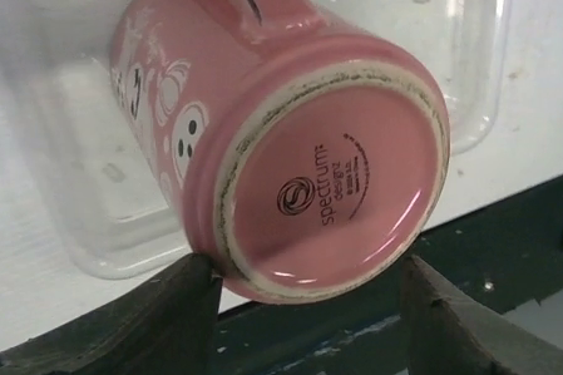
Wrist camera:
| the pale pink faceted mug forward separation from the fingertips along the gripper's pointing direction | 0.014 meters |
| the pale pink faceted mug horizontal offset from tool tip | 0.003 meters left |
